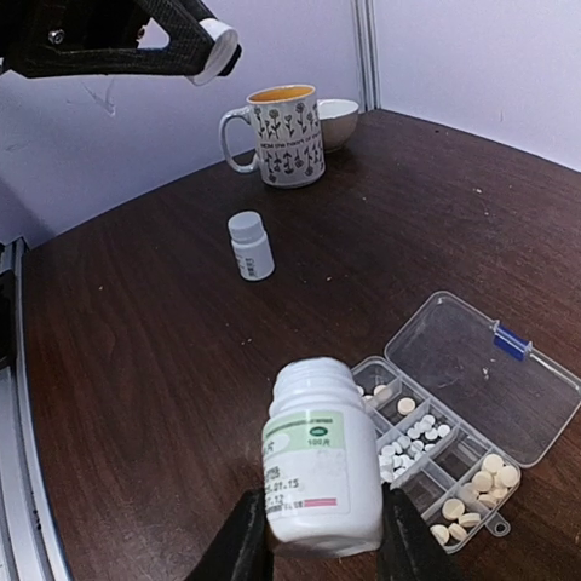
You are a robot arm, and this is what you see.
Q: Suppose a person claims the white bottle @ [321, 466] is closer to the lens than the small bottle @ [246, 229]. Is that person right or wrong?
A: Right
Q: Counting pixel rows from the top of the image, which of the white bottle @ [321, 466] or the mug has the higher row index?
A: The white bottle
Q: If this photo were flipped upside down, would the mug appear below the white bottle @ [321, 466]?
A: Yes
